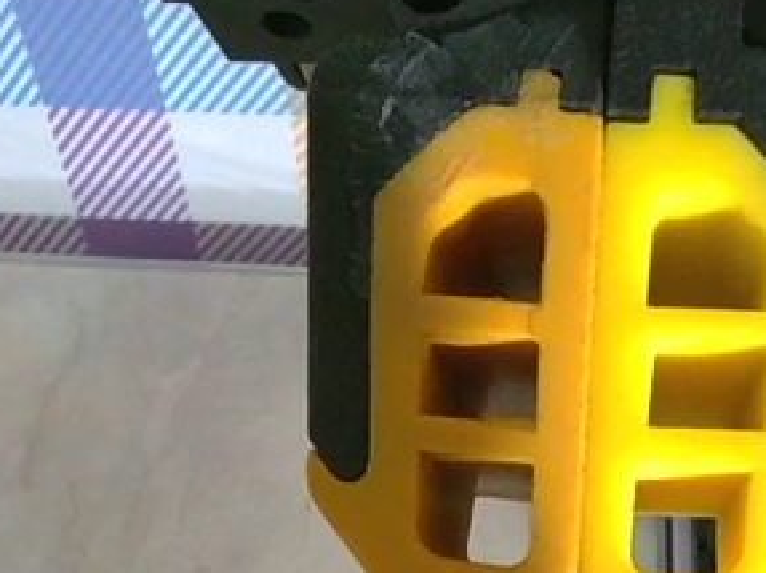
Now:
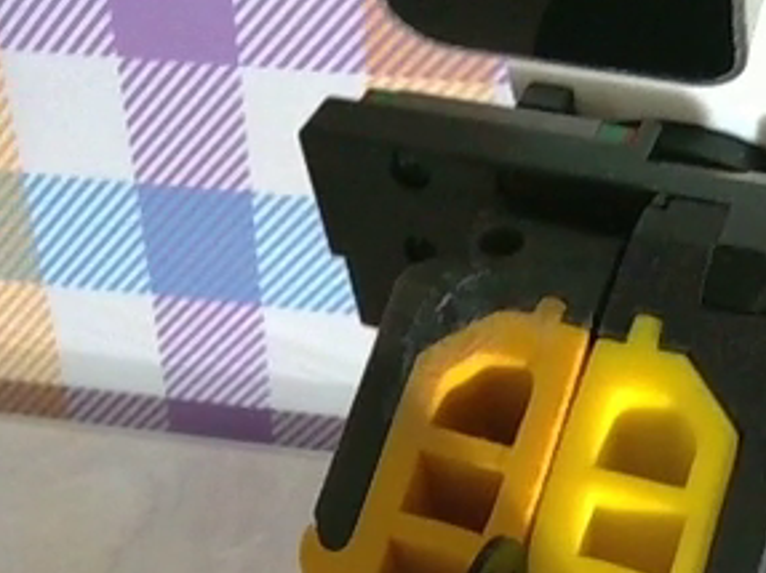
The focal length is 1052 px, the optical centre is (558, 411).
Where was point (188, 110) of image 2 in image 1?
out of view
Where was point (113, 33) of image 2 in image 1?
out of view
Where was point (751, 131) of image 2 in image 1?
out of view
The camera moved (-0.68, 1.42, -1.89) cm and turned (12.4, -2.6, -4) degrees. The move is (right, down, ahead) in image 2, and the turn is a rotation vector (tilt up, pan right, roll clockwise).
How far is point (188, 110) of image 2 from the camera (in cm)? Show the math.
Match in image 1: out of view, so can't triangulate
Estimated depth ~ 72.8 cm
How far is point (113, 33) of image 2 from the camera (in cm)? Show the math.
Match in image 1: out of view, so can't triangulate
Estimated depth ~ 71.0 cm
